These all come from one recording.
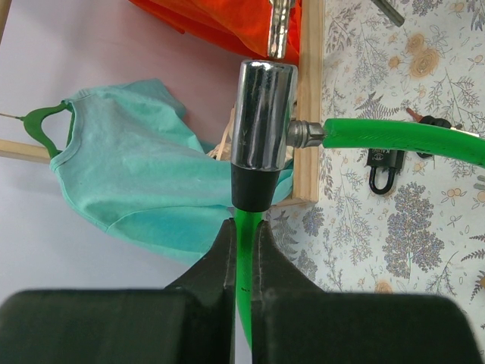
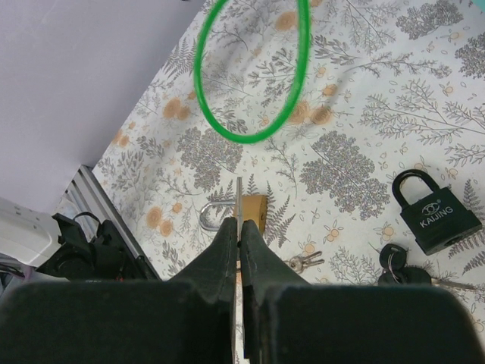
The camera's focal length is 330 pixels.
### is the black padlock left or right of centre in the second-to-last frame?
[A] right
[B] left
[A]

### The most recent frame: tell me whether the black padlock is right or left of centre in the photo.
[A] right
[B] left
[A]

